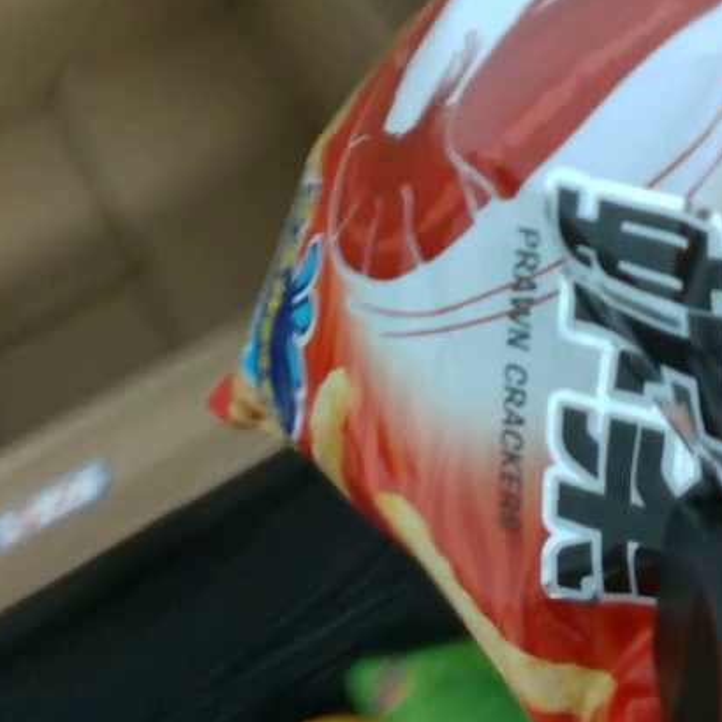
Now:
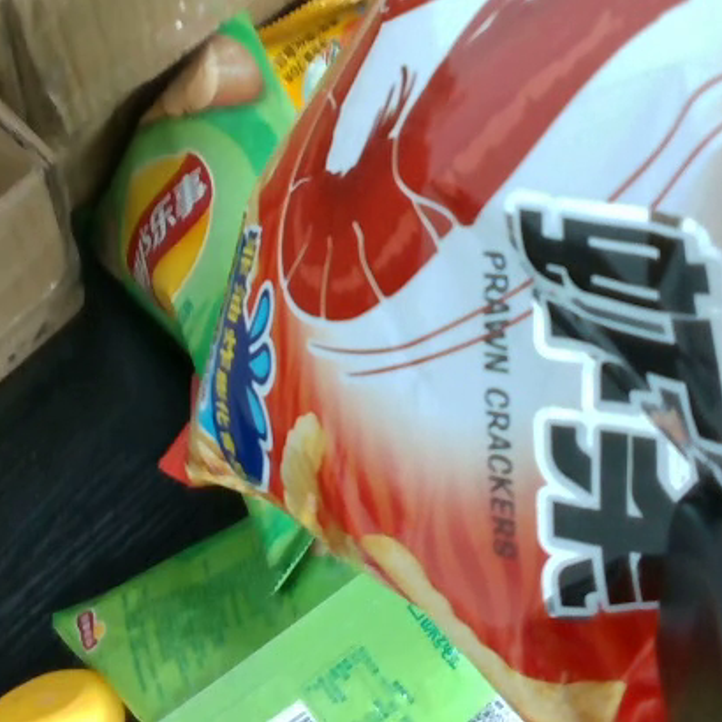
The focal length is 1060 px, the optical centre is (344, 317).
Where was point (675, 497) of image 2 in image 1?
moved
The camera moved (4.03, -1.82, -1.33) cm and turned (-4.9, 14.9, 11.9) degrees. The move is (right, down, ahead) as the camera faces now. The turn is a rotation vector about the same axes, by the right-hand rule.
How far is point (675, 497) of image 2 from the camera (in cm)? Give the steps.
Same point in image 1: it moved, so can't triangulate
Depth ≈ 10.9 cm
